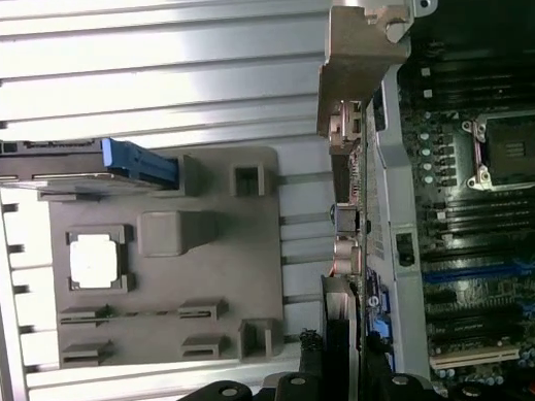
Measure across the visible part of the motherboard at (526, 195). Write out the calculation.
Actual size ≈ 31.1 cm
Opposite edges: (526, 57), (526, 372)
Apparent size = 372 - 57 = 315 px
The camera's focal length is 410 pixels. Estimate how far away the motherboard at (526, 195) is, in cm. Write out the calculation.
Distance = focal length * actual size / apparent size = 410 * 31.1 / 315 = 40.5 cm
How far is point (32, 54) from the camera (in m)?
0.391
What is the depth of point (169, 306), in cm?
39.6
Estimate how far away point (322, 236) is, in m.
0.409
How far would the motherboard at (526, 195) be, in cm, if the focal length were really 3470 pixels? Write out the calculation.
Distance = focal length * actual size / apparent size = 3470 * 31.1 / 315 = 342.6 cm
